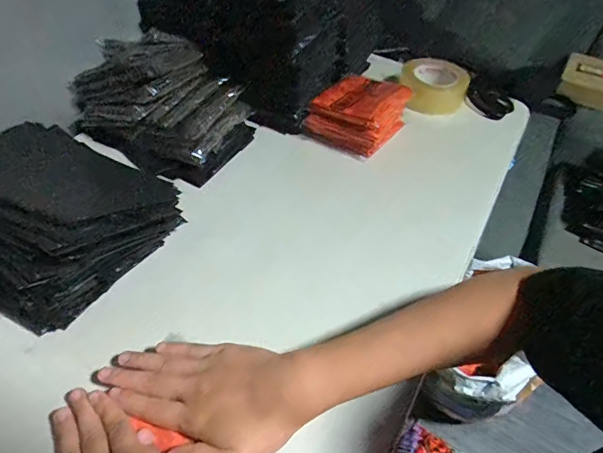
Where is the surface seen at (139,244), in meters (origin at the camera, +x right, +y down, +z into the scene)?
(-0.184, 0.020, 0.471)

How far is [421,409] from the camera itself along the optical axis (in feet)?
3.677

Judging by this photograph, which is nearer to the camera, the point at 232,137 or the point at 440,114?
the point at 232,137

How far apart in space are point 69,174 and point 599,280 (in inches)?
56.67

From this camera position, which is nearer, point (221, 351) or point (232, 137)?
point (221, 351)

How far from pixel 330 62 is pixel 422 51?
0.671 m

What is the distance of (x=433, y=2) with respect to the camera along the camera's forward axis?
1012 millimetres

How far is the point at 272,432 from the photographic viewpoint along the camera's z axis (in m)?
0.338

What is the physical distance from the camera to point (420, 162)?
0.904 metres

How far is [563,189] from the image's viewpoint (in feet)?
4.402

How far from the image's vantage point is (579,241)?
49.05 inches

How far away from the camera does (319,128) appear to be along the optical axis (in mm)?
664

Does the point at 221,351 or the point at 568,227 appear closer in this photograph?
the point at 221,351

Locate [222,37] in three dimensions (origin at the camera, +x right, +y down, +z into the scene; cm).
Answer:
(-12.3, -29.5, 64.8)

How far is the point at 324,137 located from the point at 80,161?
355mm

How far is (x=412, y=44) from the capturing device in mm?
1209

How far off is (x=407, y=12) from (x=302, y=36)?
28.42 inches

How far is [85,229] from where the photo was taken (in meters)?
0.415

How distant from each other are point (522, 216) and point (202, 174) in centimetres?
104.9

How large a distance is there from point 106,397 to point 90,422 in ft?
0.074

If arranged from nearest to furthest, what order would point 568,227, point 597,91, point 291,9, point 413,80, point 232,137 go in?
1. point 291,9
2. point 232,137
3. point 413,80
4. point 568,227
5. point 597,91

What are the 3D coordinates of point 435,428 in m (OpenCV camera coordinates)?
(0.360, 0.541, 1.116)

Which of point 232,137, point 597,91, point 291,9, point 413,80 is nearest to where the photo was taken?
point 291,9
